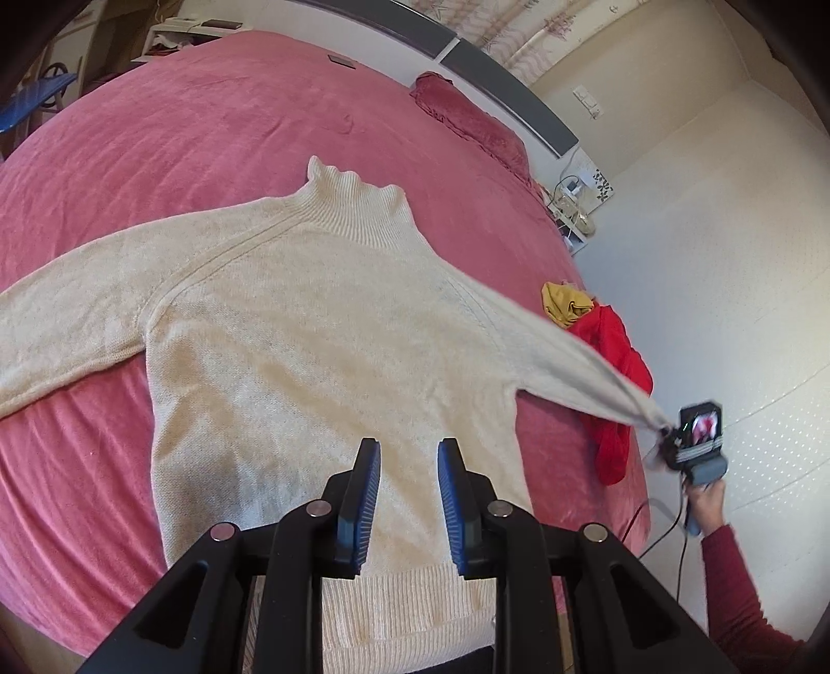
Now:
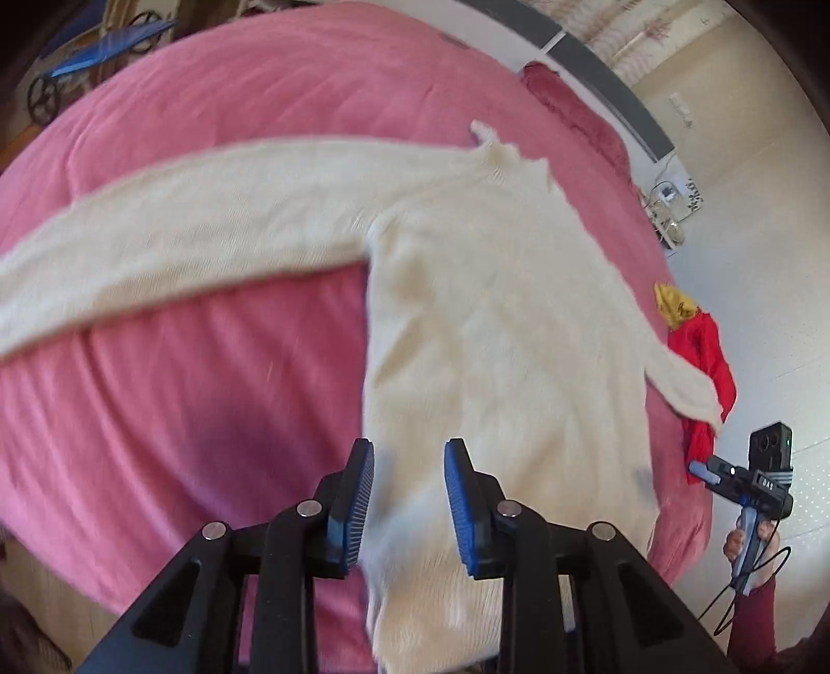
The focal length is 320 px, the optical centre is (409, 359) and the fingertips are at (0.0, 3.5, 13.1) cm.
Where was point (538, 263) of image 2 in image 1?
[349, 306]
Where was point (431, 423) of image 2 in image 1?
[210, 488]
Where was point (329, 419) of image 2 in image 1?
[133, 489]
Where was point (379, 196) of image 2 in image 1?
[165, 280]
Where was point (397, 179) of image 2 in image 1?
[188, 256]
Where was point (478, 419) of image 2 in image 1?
[255, 481]
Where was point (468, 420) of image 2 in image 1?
[245, 482]
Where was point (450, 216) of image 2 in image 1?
[235, 280]
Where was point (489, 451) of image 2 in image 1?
[267, 513]
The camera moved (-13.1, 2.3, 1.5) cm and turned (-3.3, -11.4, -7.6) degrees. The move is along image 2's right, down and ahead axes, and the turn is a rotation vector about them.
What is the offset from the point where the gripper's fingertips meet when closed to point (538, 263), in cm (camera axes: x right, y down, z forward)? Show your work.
Match in image 1: (349, 306)
Lens distortion: too large to triangulate
Estimated depth ≈ 31.4 cm
Right of the camera ≈ 14.0 cm
Down from the camera ≈ -10.4 cm
From the fingertips = (right, down, depth) - fingertips = (14.0, -10.4, 31.4) - (0.0, 3.5, 13.1) = (14.0, -13.9, 18.3) cm
Between the fingers? no
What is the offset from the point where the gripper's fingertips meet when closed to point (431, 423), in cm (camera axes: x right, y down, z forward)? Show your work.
Match in image 1: (210, 488)
Lens distortion: too large to triangulate
Estimated depth ≈ 19.9 cm
Right of the camera = (x - centre x) × depth / focal length = (431 - 409) × 19.9 / 320 = 1.4 cm
Down from the camera = (y - centre y) × depth / focal length = (423 - 359) × 19.9 / 320 = 4.0 cm
From the fingertips = (right, down, depth) - fingertips = (1.4, 4.0, 19.9) - (0.0, 3.5, 13.1) = (1.4, 0.5, 6.8) cm
Between the fingers? no
